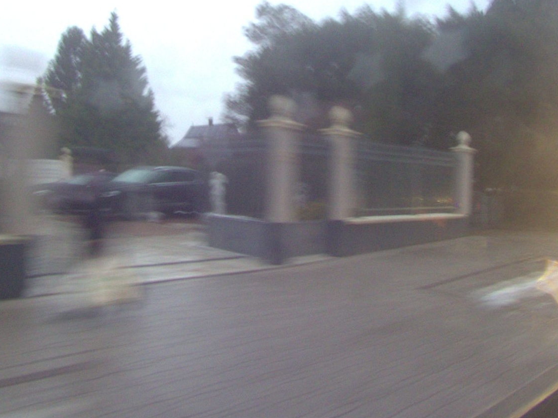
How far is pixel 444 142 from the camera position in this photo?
1667 centimetres

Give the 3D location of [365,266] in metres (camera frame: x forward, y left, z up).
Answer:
(8.65, -1.44, -0.93)

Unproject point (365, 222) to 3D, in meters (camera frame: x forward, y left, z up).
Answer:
(10.16, -1.70, -0.26)

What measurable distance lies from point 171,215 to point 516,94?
11399mm

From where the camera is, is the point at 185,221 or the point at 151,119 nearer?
the point at 185,221

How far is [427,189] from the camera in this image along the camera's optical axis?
45.8 ft

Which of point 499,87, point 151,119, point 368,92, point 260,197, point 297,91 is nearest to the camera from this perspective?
point 260,197

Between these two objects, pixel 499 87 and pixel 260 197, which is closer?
pixel 260 197

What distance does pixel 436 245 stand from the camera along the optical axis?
11208 millimetres

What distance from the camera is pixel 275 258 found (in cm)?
840

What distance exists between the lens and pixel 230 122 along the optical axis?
2301 cm

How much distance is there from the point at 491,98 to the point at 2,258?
47.5 feet

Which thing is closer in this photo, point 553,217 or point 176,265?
point 176,265

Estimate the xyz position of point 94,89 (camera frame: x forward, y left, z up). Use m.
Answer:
(49.28, 19.17, 11.97)

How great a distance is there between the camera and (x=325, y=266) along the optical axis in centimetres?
855

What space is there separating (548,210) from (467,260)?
374 inches

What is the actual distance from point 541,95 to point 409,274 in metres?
9.92

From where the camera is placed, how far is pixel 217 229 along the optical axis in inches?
374

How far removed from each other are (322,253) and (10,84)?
6.28 metres

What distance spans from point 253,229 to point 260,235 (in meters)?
0.18

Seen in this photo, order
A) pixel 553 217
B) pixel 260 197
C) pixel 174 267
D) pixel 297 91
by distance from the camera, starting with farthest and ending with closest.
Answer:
pixel 297 91 > pixel 553 217 > pixel 260 197 > pixel 174 267

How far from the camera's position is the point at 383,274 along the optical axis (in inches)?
320

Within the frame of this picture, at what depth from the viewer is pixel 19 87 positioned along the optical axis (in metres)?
5.23
